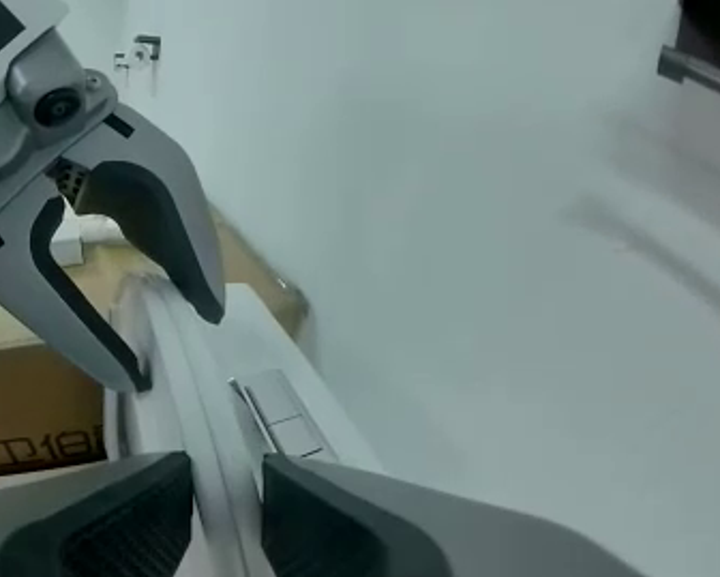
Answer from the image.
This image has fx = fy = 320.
In this image, the surface at [223, 181] is behind the surface at [129, 206] by roughly 54 cm.
In this image, the surface at [241, 108] is behind the surface at [466, 136] by roughly 28 cm.
In this image, the surface at [58, 412] is behind the surface at [26, 352] by roughly 7 cm.
